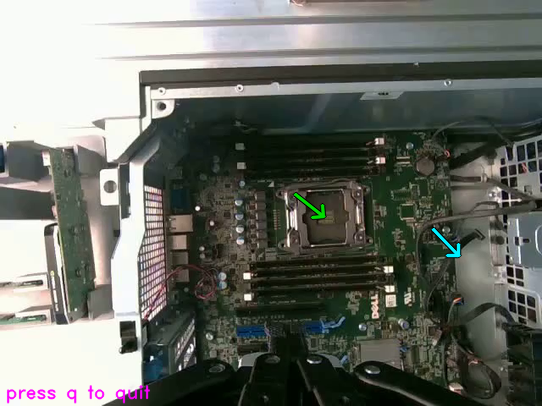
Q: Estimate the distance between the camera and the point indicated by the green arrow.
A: 14.2 inches
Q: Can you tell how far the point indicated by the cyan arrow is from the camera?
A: 14.9 inches
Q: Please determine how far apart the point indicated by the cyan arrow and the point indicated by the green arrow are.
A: 6.5 inches
